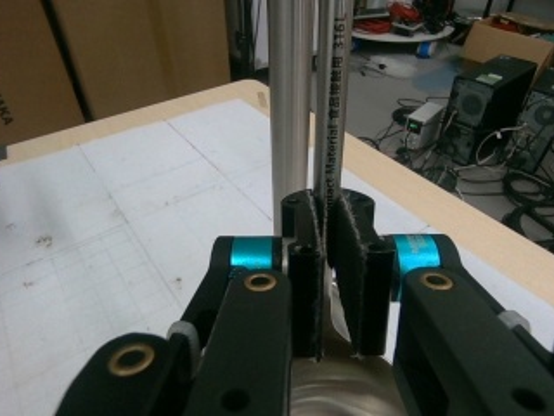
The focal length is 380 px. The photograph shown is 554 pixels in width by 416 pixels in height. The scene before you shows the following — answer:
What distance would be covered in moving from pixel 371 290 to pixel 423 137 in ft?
5.642

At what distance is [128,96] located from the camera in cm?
180.9

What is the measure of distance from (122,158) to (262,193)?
20.4 centimetres

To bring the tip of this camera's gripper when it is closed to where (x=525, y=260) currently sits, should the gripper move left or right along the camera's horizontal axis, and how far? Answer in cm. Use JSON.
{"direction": "right", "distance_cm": 22.8}

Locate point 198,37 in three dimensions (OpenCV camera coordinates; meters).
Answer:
(-0.384, -0.834, 1.840)

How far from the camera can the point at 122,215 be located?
0.416 meters

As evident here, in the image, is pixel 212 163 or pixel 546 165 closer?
pixel 212 163

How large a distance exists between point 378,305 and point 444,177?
163.7 cm

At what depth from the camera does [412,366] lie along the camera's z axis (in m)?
0.068

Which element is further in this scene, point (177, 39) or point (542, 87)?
point (177, 39)

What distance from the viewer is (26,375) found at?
282 millimetres

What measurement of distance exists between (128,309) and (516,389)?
0.326m

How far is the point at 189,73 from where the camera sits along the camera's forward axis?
1916 millimetres

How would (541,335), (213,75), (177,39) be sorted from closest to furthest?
(541,335)
(177,39)
(213,75)

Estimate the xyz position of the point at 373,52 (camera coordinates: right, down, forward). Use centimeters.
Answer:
(69.9, -112.6, 271.0)

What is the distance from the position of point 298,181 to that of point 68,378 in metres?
0.232

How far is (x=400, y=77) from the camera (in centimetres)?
238.1

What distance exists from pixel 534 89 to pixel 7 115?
212.9 cm

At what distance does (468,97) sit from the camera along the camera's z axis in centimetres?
145.6

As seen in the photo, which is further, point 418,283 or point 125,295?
point 125,295

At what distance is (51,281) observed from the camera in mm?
349

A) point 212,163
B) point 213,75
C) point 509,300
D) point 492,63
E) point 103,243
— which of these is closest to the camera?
point 509,300

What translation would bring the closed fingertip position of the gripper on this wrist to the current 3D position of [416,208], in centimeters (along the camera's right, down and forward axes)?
(14.5, -0.5, 30.6)

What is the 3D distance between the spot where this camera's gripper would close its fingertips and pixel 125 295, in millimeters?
275

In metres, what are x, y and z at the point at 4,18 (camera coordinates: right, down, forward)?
(-1.038, -0.723, 1.445)

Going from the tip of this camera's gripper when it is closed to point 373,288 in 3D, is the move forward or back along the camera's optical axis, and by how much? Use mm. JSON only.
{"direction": "back", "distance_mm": 35}

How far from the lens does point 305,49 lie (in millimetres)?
150
